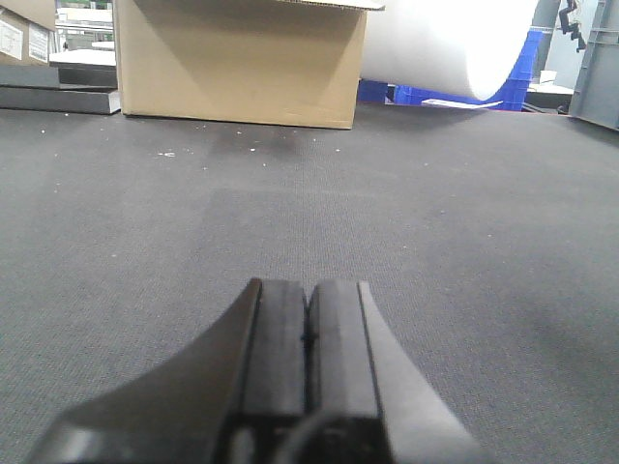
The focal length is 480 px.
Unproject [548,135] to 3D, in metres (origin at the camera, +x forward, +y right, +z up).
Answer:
(1.029, 0.530, 0.154)

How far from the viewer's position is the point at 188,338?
32.2cm

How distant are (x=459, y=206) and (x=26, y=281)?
0.472m

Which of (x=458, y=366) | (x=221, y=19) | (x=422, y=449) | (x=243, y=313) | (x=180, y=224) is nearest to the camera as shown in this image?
(x=422, y=449)

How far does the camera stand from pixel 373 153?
80.5 centimetres

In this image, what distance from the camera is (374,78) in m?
1.224

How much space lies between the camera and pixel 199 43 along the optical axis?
0.859 meters

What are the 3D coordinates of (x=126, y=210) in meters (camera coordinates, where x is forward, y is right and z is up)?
(0.512, -0.184, -0.002)

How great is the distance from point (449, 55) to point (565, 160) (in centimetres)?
32.7

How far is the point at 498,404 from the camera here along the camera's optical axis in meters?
0.289

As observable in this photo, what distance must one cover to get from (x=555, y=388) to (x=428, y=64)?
87.4cm

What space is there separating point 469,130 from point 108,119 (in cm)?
71.9

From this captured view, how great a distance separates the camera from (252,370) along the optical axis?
8.1 centimetres

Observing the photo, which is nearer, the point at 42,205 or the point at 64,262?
the point at 64,262

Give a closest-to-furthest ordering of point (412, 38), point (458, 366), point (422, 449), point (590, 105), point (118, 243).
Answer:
point (422, 449), point (458, 366), point (118, 243), point (412, 38), point (590, 105)

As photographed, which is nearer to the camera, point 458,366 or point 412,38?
point 458,366

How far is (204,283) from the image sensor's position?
387mm

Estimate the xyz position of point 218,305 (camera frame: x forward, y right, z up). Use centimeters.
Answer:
(36.0, -6.1, -7.3)

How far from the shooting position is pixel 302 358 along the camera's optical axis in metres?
0.087

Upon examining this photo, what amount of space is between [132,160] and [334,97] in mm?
426

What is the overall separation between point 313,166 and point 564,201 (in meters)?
0.342

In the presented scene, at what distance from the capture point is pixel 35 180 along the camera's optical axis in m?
0.575

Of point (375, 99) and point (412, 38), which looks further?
point (375, 99)
